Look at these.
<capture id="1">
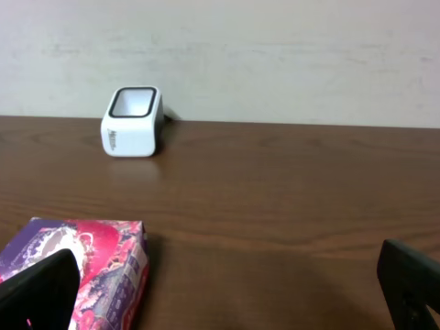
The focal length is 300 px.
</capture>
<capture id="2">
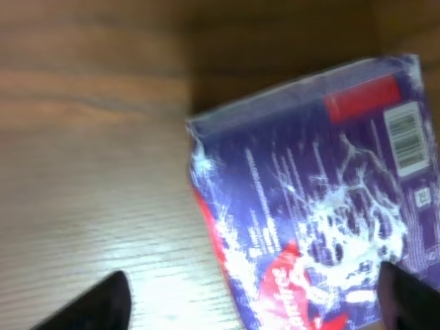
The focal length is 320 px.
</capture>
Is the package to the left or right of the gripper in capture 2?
Right
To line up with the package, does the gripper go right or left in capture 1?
Left
